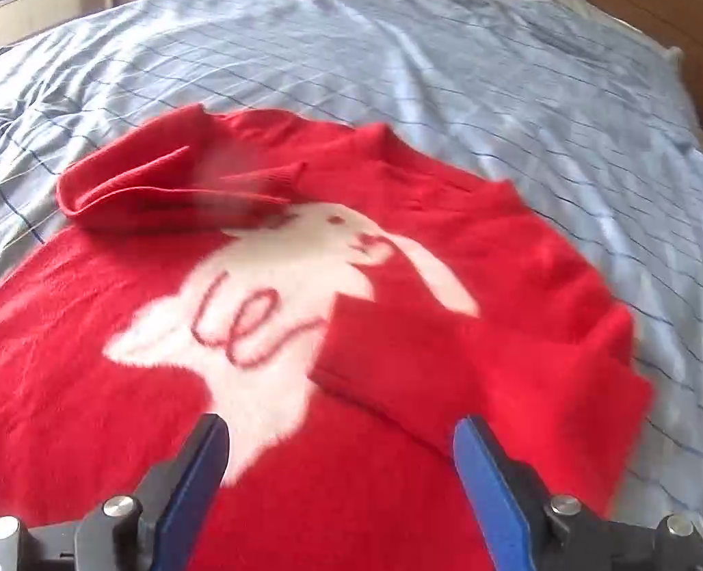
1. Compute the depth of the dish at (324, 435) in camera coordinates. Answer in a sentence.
I can't find the dish in this picture.
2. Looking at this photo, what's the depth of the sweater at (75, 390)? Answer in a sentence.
Judging by eye, the sweater at (75, 390) is 18.2 cm from the camera.
